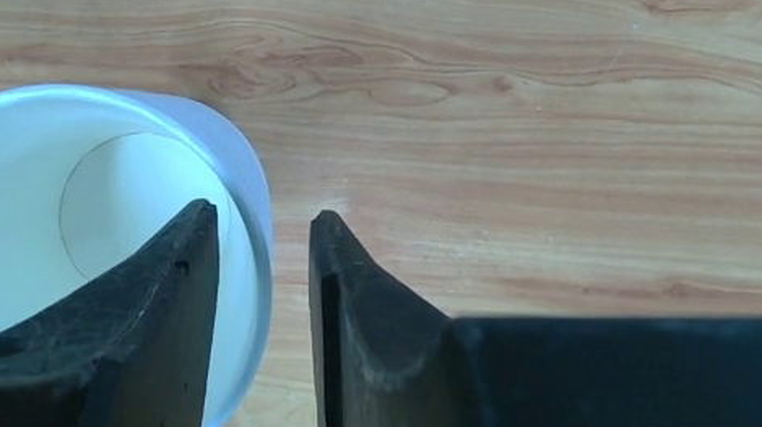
**Question:** How far must I push the gripper forward so the fingertips line up with the white paper cup?
(A) 6.9 cm (B) 4.6 cm
**Answer:** (B) 4.6 cm

**Question:** Is the white paper cup positioned to the left or right of the gripper in this frame?
(A) left (B) right
**Answer:** (A) left

